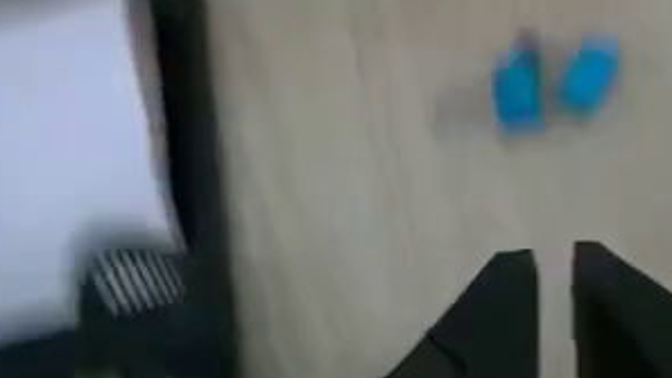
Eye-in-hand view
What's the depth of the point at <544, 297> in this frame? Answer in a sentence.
The point at <544, 297> appears at a camera distance of 6.1 inches.
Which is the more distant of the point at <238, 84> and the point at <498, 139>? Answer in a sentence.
Between the point at <238, 84> and the point at <498, 139>, the more distant from the lens is the point at <238, 84>.
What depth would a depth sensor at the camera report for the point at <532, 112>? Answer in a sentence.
From the lens, the point at <532, 112> is about 6.3 inches away.
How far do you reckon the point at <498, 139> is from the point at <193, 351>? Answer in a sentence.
A string stretched from the point at <498, 139> to the point at <193, 351> would measure 3.3 inches.
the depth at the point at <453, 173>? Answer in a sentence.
Along the camera's viewing axis, the point at <453, 173> is 6.6 inches out.
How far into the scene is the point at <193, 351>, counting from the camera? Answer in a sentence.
The point at <193, 351> lies at roughly 6.8 inches from the camera.
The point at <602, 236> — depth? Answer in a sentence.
The range from the camera to the point at <602, 236> is 6.1 inches.
